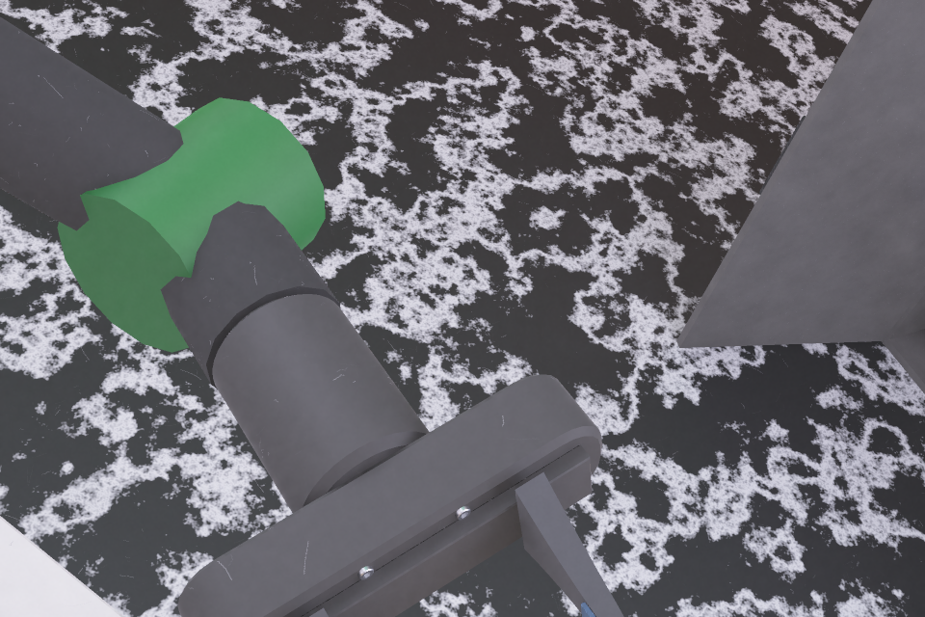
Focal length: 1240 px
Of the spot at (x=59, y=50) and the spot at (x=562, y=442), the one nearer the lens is the spot at (x=562, y=442).
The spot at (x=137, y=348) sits 1.64 m from the camera.
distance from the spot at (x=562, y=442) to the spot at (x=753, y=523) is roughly 1.38 m
